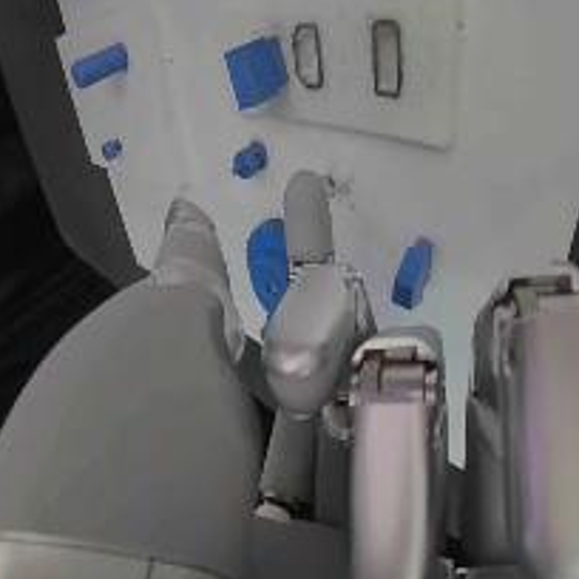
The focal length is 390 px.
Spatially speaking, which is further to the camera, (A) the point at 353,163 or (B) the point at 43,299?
(B) the point at 43,299

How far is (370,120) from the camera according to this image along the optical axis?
0.519 feet

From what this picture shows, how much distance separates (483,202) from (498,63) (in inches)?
1.80

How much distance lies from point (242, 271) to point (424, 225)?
5.52 inches

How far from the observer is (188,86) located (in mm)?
221

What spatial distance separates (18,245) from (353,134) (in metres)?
1.033

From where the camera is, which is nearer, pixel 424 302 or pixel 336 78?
pixel 336 78

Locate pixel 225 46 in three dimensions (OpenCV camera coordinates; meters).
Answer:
(-0.032, -0.103, 0.187)

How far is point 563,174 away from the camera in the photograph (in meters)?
0.120

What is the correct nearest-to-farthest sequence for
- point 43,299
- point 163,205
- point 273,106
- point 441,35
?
1. point 441,35
2. point 273,106
3. point 163,205
4. point 43,299

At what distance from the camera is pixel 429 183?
160 millimetres

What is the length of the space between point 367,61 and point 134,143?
8.01 inches

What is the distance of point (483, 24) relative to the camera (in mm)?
114

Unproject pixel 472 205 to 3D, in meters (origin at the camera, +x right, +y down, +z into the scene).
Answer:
(0.077, -0.028, 0.151)

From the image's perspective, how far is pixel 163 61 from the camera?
0.729 ft

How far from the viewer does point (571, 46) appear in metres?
0.099

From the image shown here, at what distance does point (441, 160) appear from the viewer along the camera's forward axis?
0.494 feet

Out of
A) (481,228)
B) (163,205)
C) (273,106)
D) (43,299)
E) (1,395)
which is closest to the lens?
(481,228)

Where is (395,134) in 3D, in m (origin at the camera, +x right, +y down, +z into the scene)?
(0.045, -0.051, 0.154)

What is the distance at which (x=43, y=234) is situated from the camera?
0.925m

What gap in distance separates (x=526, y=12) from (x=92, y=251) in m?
0.510

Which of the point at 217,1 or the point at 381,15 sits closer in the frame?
the point at 381,15

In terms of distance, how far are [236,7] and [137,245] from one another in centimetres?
24.1
